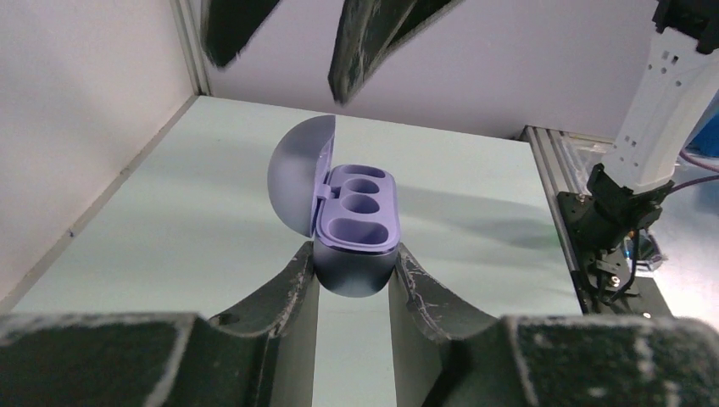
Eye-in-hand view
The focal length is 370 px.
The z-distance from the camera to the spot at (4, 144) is 42 centimetres.
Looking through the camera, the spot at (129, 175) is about 60 centimetres away.
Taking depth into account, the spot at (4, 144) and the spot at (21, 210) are 8 centimetres apart.
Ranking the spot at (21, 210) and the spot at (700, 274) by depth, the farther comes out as the spot at (700, 274).
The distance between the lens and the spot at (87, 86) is 52 centimetres.
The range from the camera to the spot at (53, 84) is 47 centimetres.
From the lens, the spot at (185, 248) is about 51 centimetres away.
